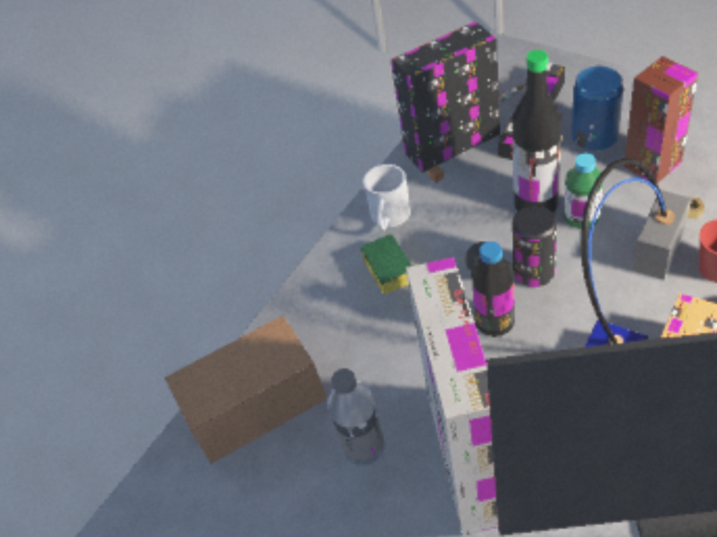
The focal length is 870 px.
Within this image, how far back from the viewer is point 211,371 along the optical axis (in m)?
1.219

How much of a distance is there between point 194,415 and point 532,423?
53.9 centimetres

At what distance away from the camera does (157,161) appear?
2.655 meters

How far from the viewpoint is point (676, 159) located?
144.1 cm

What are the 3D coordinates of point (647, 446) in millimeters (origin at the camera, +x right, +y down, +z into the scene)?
(285, 176, 840)

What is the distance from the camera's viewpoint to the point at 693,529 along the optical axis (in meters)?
1.053

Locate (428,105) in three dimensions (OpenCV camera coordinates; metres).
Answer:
(0.116, -0.272, 1.442)

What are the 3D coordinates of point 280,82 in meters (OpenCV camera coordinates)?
(-0.249, -0.597, 2.817)

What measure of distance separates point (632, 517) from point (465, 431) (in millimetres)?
234

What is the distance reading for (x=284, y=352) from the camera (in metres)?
1.220

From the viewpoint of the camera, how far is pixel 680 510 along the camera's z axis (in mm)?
960

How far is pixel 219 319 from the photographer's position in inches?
87.63

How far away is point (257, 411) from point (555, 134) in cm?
60.1

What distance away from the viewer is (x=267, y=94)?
2.785 meters

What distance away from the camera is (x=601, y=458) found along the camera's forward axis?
856 mm
